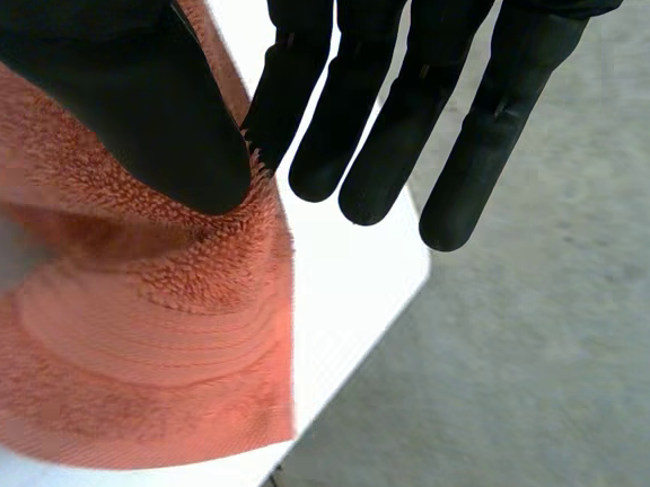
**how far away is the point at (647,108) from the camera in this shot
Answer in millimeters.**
550 mm

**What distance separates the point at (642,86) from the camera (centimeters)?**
54.4 cm

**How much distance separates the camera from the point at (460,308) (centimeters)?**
77.6 cm

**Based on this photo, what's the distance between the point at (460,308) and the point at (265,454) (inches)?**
19.1 in

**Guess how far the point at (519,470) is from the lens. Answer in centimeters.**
83.4 cm

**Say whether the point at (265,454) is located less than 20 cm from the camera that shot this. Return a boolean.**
false

